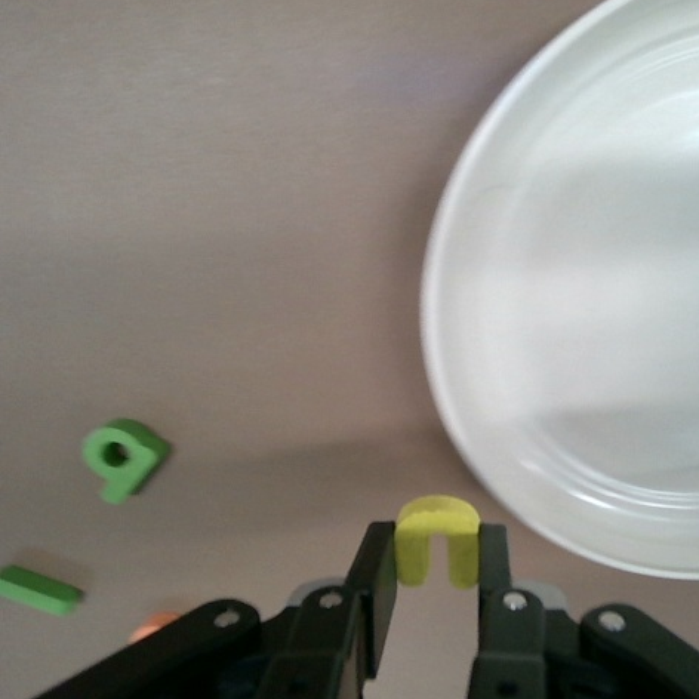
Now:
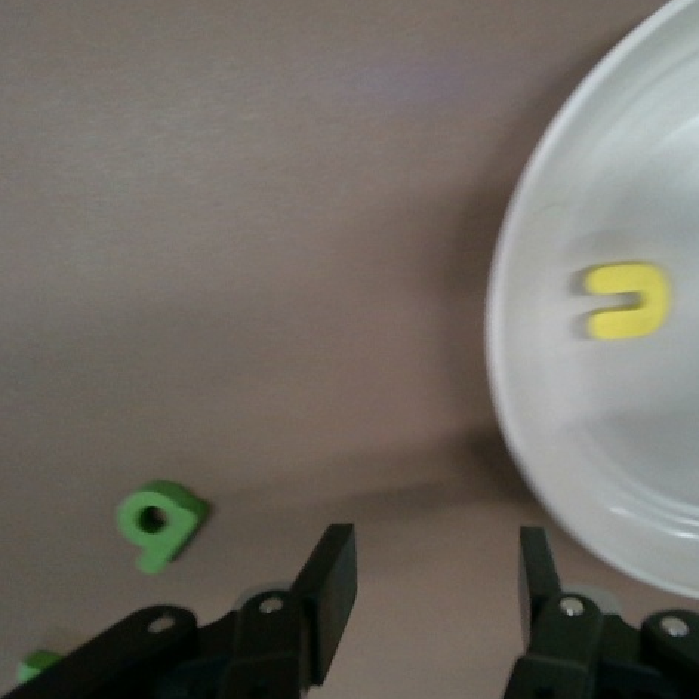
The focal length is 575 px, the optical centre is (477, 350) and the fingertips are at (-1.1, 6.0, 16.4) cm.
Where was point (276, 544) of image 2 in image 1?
[233, 489]
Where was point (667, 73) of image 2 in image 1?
[612, 67]
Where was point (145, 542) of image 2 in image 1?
[109, 475]
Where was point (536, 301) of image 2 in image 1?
[479, 286]
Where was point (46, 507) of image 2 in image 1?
[18, 434]
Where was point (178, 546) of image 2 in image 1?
[139, 481]
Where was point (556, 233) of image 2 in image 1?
[500, 219]
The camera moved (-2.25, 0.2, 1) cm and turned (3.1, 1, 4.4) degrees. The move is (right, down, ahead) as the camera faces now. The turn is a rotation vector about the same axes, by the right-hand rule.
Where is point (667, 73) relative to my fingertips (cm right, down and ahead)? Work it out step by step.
Same point in image 1: (612, 67)
Lens distortion: small
Corrected for the turn = (612, 67) rotated by (-3.1, -1, -4.4) degrees = (578, 97)
Parallax in x = 578 - 667 = -89 px
Pixels from centre = 578 - 477 = 101 px
Depth = (focal length * move right - pixels from centre * move ahead) / parallax = (575 * (-2.25) - 101 * 1) / (-89) = (-1293.75 - 101) / (-89) = -1394.75 / (-89) = 15.7 cm
Right of the camera = (x - centre x) * depth / focal length = (667 - 477) * 15.7 / 575 = 5.2 cm
Down from the camera = (y - centre y) * depth / focal length = (73 - 350) * 15.7 / 575 = -7.6 cm
From the fingertips = (right, down, depth) - fingertips = (5.2, -7.6, 15.7) - (-1.1, 6.0, 16.4) = (6.3, -13.6, -0.7) cm
Is that point where the fingertips would close? no
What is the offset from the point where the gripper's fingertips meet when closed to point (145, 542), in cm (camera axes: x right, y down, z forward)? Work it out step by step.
Same point in image 1: (109, 475)
Lens distortion: small
Corrected for the turn = (109, 475) rotated by (-3.1, -1, -4.4) degrees = (101, 539)
Parallax in x = 101 - 145 = -44 px
Pixels from centre = 101 - 477 = -376 px
Depth = (focal length * move right - pixels from centre * move ahead) / parallax = (575 * (-2.25) - (-376) * 1) / (-44) = (-1293.75 - (-376)) / (-44) = -917.75 / (-44) = 20.9 cm
Right of the camera ≈ -12.3 cm
Down from the camera ≈ 7.0 cm
From the fingertips = (right, down, depth) - fingertips = (-12.3, 7.0, 20.9) - (-1.1, 6.0, 16.4) = (-11.2, 1.0, 4.5) cm
Is that point where the fingertips would close? no
